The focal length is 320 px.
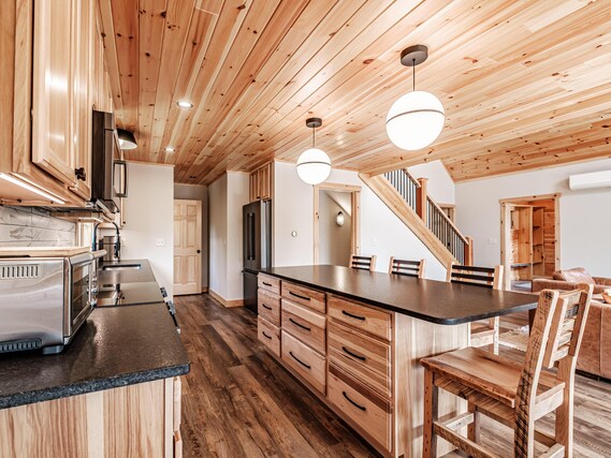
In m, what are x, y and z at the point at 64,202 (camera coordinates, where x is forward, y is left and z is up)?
(1.33, 1.03, 0.11)

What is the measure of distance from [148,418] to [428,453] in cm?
144

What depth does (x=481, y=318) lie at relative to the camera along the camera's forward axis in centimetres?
149

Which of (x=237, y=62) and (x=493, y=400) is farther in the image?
(x=237, y=62)

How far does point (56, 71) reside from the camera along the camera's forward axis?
853 millimetres

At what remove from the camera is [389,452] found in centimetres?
171

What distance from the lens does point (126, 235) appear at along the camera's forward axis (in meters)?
4.76

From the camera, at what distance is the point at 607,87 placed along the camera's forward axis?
9.77 ft

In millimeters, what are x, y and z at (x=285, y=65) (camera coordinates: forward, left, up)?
(2334, 154, 1189)

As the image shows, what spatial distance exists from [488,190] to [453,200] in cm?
88

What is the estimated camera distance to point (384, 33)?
200cm

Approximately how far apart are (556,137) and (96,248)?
7.03 meters

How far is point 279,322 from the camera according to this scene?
9.69 ft

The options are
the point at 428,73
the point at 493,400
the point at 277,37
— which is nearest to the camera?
the point at 493,400

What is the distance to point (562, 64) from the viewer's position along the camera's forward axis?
8.21 feet

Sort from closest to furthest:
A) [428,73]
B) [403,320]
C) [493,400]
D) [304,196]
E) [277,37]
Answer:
1. [493,400]
2. [403,320]
3. [277,37]
4. [428,73]
5. [304,196]

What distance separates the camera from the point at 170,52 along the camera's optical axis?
210 cm

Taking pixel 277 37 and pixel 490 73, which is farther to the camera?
pixel 490 73

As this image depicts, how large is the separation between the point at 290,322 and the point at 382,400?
3.83 ft

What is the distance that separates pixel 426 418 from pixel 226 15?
2.42 m

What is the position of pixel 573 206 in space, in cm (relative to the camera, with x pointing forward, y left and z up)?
(604, -485, 41)

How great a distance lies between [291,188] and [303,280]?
2852mm

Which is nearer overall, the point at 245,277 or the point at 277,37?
the point at 277,37
